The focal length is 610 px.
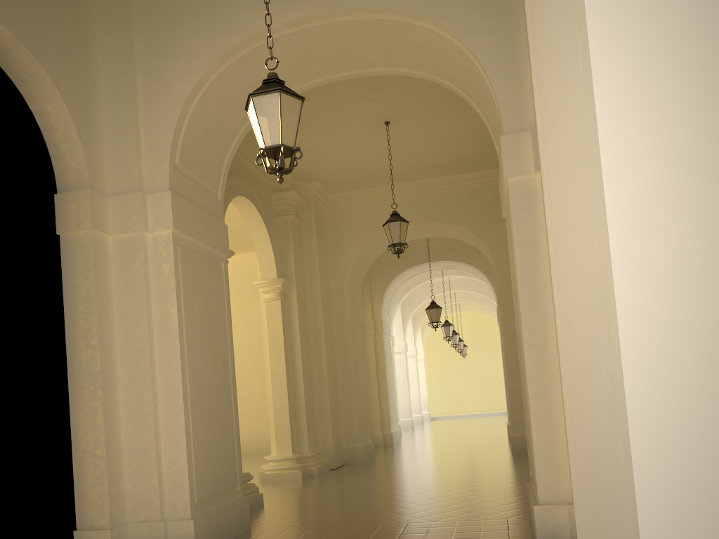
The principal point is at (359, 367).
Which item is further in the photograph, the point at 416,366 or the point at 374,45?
the point at 416,366

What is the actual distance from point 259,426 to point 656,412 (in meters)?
19.3

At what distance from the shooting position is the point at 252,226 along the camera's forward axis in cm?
1274

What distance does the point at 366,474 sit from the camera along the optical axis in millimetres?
12693

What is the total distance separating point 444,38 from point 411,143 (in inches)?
239

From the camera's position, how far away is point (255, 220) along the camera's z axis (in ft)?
41.4

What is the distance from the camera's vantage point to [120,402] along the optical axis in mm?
6700

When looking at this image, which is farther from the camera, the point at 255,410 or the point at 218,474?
the point at 255,410

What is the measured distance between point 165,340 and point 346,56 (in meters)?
3.98

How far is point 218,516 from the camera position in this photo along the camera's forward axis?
709cm

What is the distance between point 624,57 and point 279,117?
361cm

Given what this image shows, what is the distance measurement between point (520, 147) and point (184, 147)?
3.75 metres

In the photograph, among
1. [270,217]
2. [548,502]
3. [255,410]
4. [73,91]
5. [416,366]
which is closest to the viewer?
[548,502]

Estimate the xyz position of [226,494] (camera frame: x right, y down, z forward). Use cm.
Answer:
(-163, 156, 754)

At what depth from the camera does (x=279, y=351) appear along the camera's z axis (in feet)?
43.2

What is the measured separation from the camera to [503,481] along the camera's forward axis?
1024 centimetres

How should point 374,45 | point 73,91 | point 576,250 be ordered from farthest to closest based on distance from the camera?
point 374,45 → point 73,91 → point 576,250

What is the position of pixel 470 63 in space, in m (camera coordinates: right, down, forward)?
(1.16, -3.17, 6.41)

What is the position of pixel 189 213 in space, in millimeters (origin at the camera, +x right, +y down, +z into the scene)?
(-1970, -1789, 7113)

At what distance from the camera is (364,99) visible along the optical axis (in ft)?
34.1

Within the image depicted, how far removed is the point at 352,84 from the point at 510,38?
4.37 m

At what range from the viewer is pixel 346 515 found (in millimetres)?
8323

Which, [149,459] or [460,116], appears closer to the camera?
[149,459]
